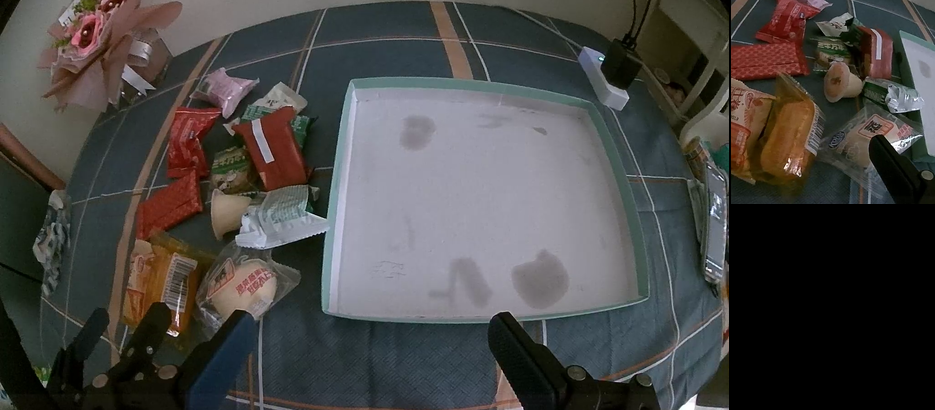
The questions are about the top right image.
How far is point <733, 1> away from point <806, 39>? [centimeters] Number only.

17.5

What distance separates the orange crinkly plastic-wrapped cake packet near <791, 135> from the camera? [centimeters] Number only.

14.0

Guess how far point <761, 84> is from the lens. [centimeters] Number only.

20.6

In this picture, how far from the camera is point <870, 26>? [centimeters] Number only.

34.1

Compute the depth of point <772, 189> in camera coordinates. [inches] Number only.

5.9

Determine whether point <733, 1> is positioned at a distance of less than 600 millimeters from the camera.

Yes

